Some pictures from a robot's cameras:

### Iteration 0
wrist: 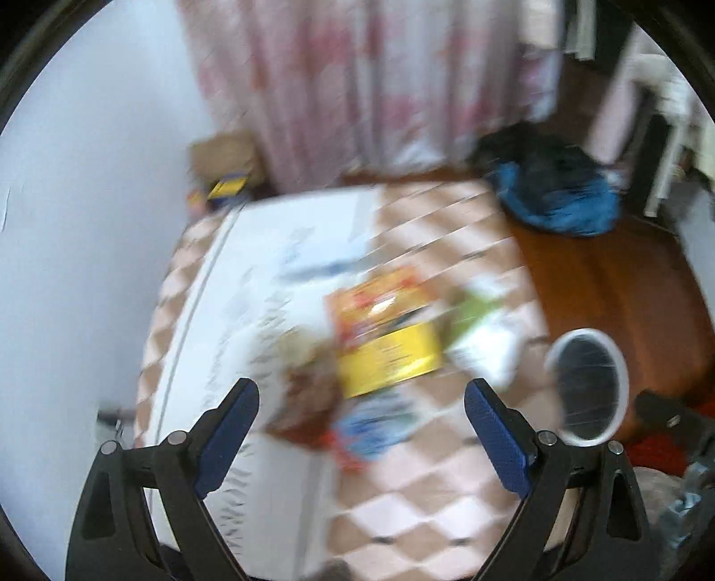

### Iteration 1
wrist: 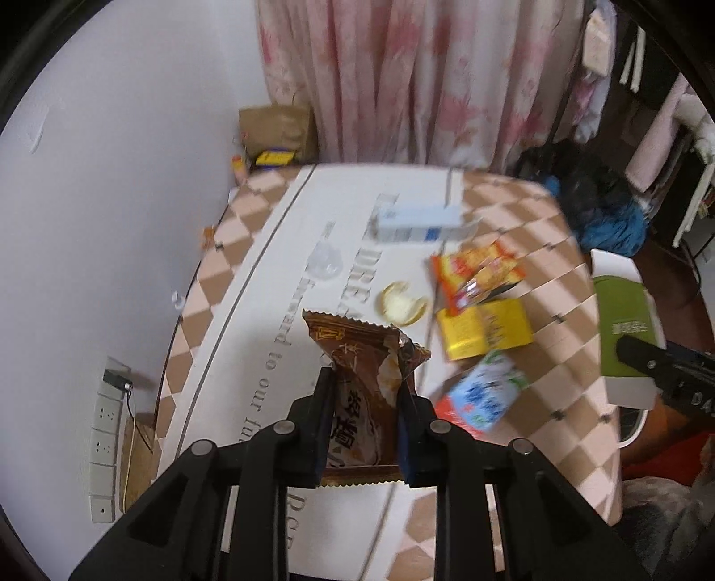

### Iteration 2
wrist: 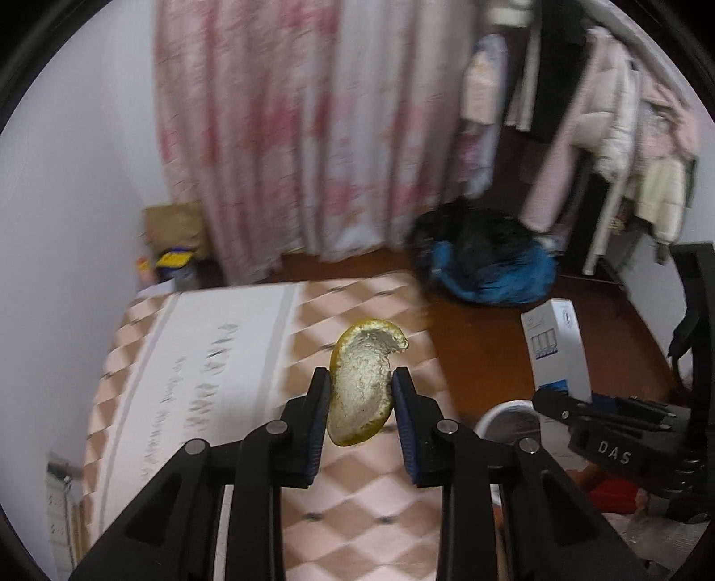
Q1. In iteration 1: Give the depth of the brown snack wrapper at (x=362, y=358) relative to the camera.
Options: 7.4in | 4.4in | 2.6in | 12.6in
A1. 4.4in

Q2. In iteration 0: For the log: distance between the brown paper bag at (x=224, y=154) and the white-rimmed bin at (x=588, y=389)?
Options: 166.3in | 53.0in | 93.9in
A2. 53.0in


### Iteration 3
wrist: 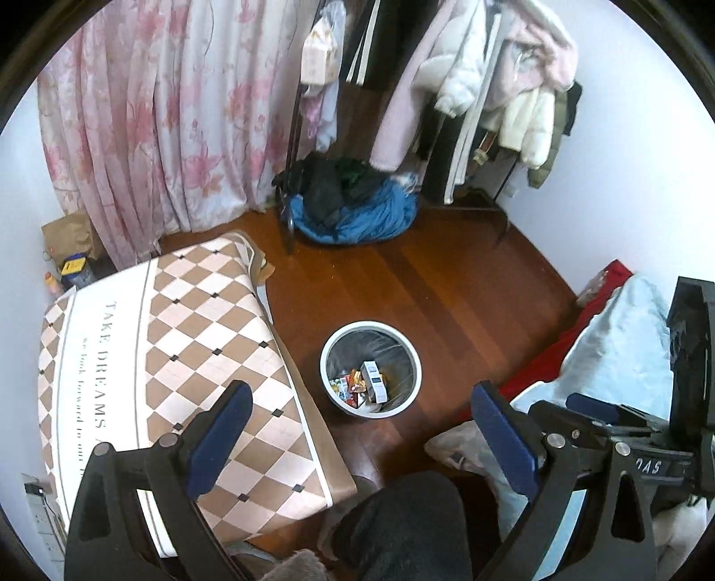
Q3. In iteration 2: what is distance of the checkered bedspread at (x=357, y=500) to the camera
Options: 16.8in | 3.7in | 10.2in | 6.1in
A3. 10.2in

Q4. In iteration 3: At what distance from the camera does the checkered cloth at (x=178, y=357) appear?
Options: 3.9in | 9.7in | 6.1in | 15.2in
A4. 15.2in

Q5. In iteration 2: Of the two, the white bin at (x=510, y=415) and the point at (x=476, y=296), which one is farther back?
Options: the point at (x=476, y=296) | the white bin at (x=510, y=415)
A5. the point at (x=476, y=296)

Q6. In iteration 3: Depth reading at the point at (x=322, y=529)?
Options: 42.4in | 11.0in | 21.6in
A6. 21.6in

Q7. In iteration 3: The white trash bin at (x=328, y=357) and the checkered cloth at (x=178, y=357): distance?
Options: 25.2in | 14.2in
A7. 14.2in

